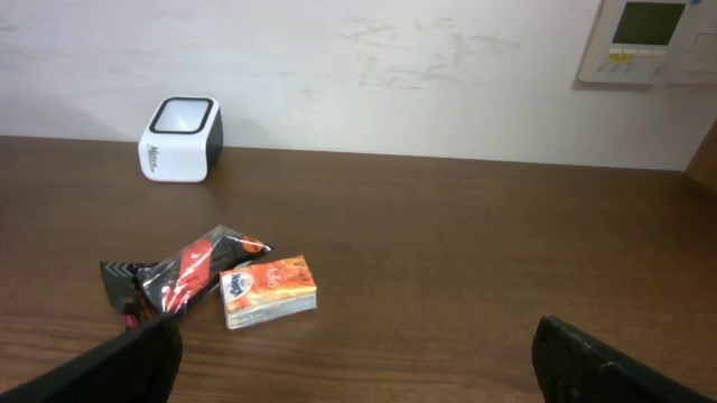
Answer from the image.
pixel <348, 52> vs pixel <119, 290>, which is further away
pixel <348, 52>
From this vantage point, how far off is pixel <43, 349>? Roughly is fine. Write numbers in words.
twenty-seven centimetres
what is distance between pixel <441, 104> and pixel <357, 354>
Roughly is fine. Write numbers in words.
forty-four centimetres
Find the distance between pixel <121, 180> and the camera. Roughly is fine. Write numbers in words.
fifty centimetres
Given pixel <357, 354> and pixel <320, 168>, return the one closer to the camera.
pixel <357, 354>
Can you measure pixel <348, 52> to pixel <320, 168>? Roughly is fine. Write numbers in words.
eighteen centimetres
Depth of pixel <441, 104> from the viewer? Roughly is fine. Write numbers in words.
sixty centimetres
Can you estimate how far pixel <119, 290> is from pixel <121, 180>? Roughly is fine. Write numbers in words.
twenty-seven centimetres
